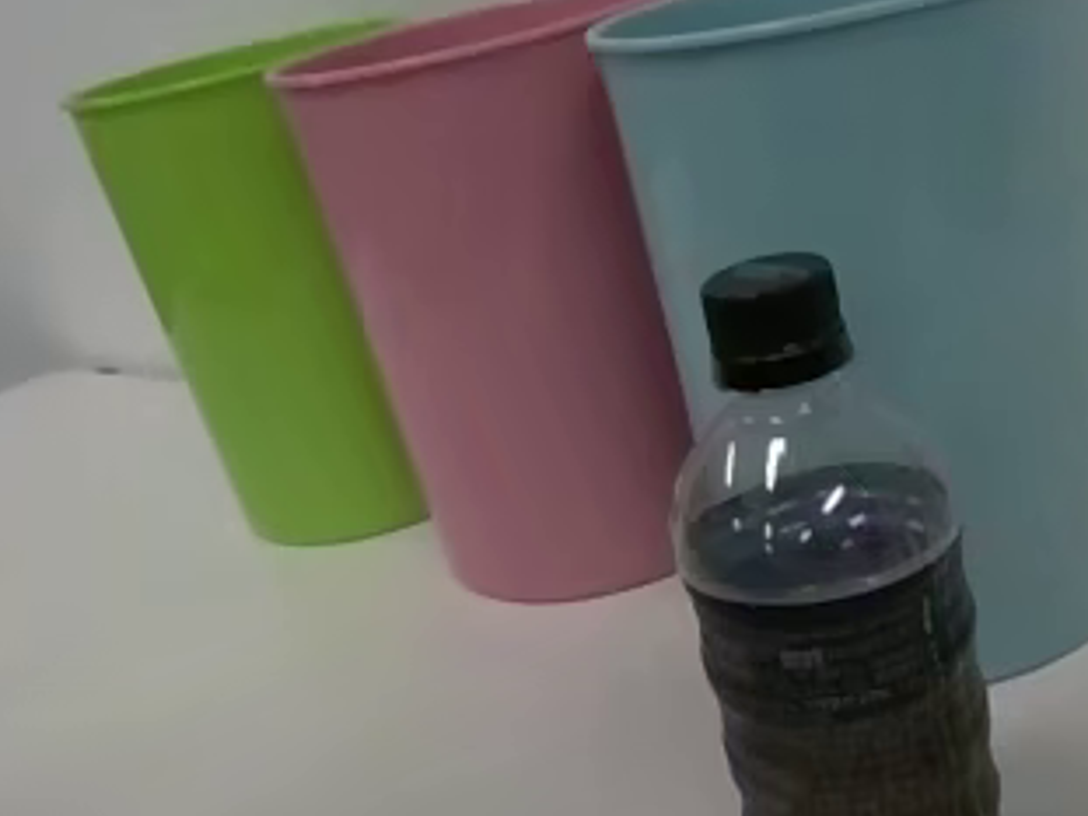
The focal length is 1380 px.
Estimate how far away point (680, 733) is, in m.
0.485
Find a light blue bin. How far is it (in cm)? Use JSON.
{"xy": [900, 274], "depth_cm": 40.3}
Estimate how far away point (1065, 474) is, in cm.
45.4
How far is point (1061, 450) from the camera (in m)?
0.448
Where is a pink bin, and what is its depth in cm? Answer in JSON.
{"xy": [509, 292], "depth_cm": 52.0}
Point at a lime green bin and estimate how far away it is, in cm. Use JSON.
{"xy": [246, 281], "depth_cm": 62.0}
